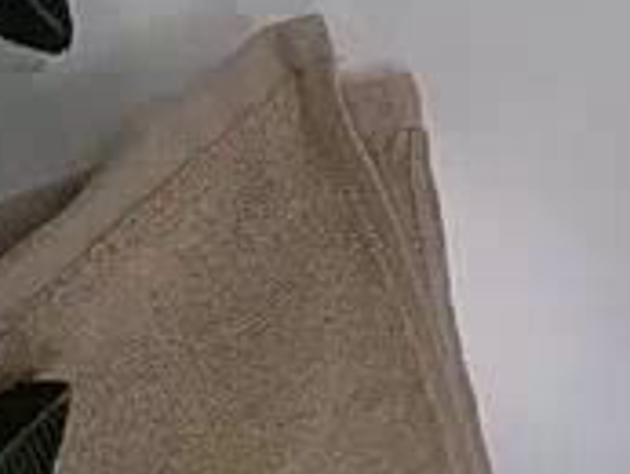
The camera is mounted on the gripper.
| towel pixel | (234, 308) |
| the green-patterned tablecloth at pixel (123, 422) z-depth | not in view |
